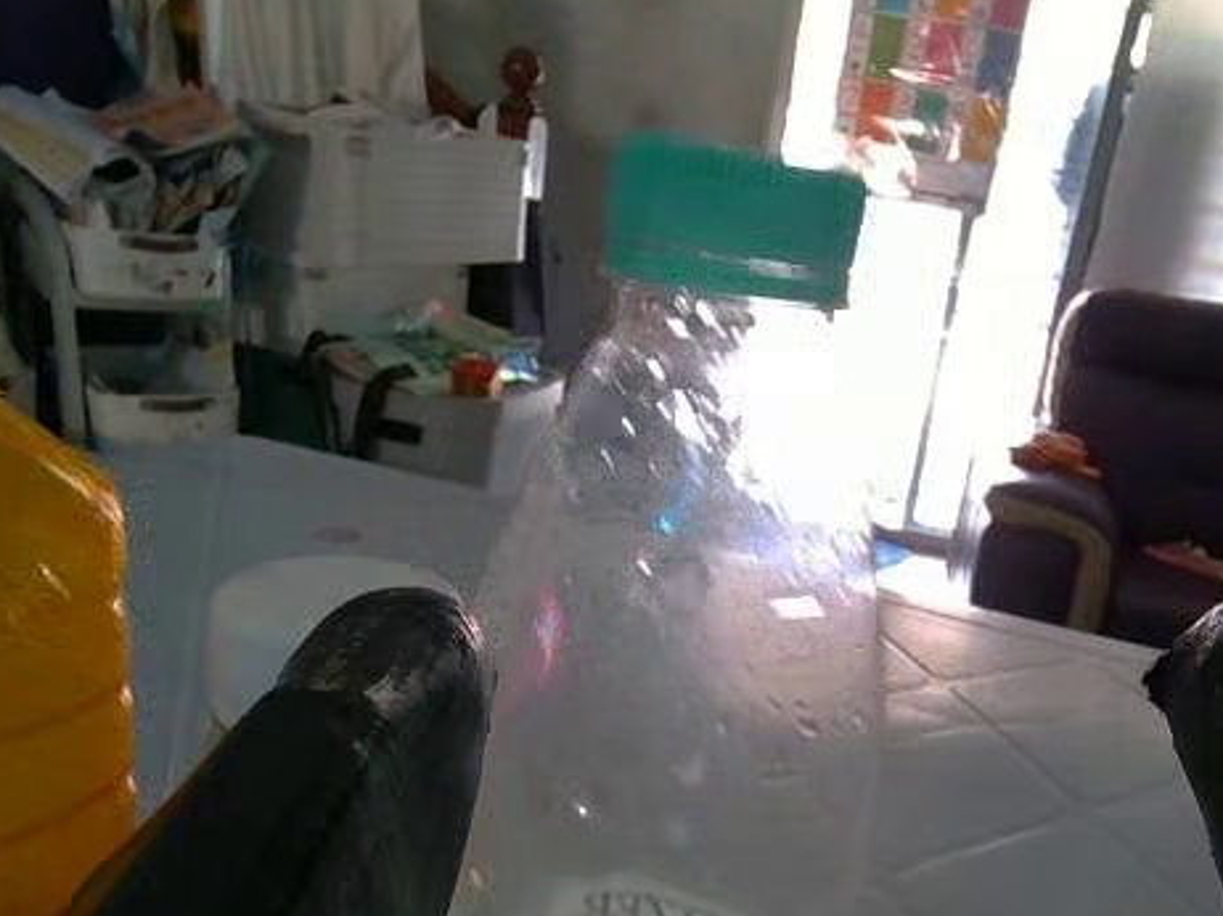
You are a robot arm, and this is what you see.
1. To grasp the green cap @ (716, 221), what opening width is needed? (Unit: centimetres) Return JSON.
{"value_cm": 1.6}
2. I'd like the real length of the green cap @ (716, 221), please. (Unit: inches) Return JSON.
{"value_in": 1.2}
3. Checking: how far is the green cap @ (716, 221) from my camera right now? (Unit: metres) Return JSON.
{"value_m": 0.126}
